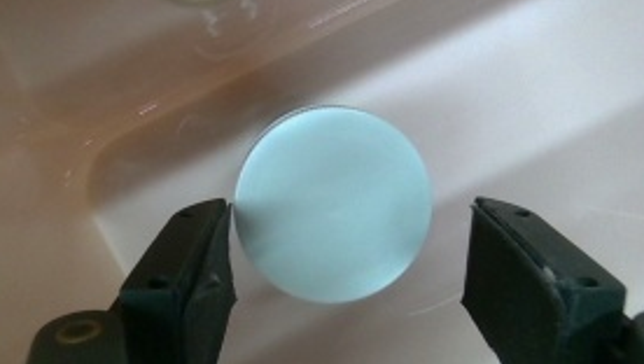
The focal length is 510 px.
Of the pale blue round disc @ column 332, row 204 and the point at column 561, row 5, which lies nearer to the camera?
The pale blue round disc @ column 332, row 204.
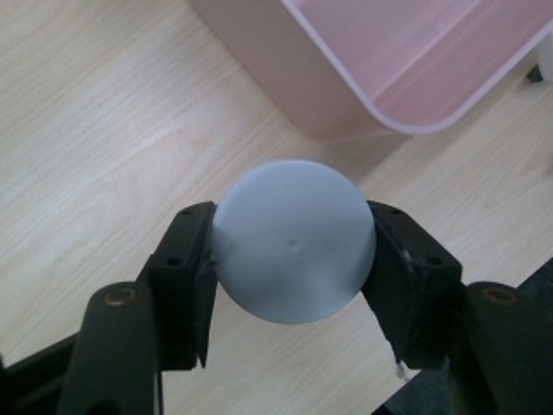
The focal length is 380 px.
Of the round grey cup @ column 294, row 239 and the point at column 313, row 353, which lies nearer to the camera?
The round grey cup @ column 294, row 239.
